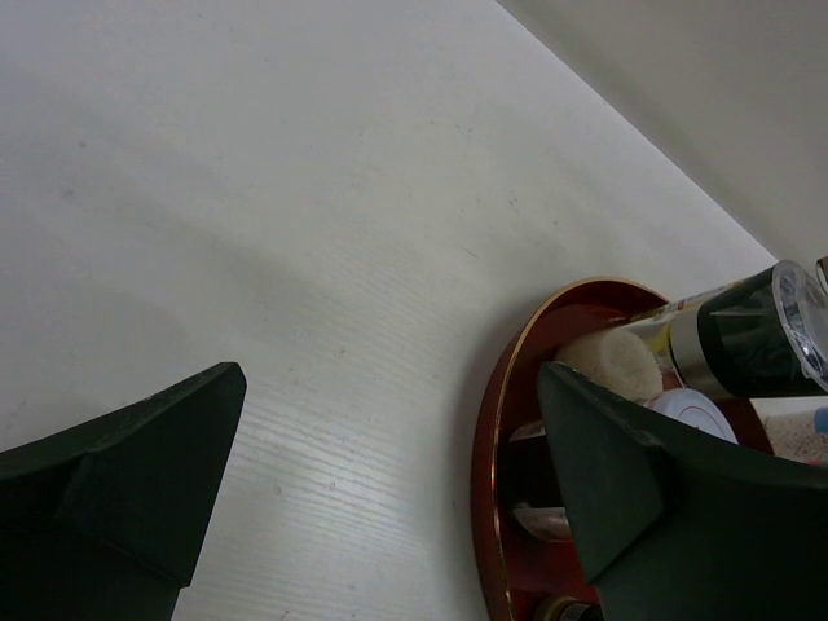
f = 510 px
Input: what sideways move puts the gripper in line with the round red tray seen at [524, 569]? Answer in a sentence.
Output: The TCP must translate sideways to align with the round red tray, by 66 millimeters to the right.
Input: Checking: how far is the round red tray from my camera right now? Answer in a sentence.
Output: Judging by eye, the round red tray is 254 millimeters from the camera.
